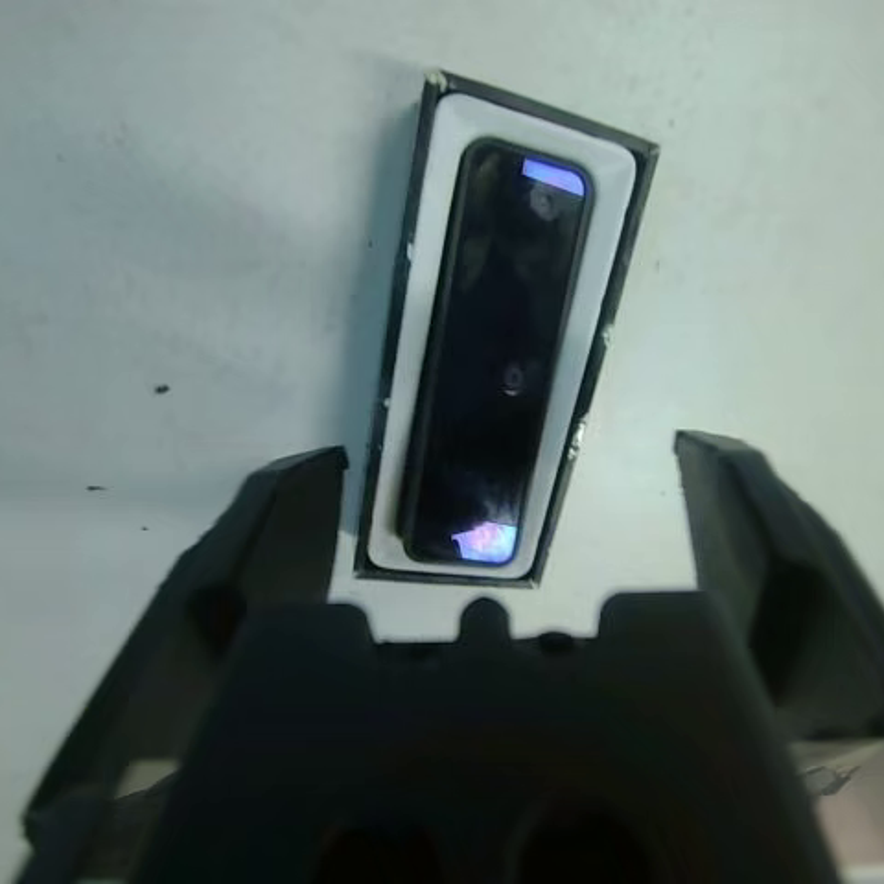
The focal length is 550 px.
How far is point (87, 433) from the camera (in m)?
0.126
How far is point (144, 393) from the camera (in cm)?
12.6
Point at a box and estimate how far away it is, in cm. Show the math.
Position in the image: (608, 279)
Endpoints: (468, 582), (542, 106)
Apparent span = √((542 - 468)² + (582 - 106)²) = 482 px
Physical span ≈ 10.7 cm
Depth = focal length · physical span / apparent span = 550 · 10.7 / 482 = 12.2 cm
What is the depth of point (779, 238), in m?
0.150
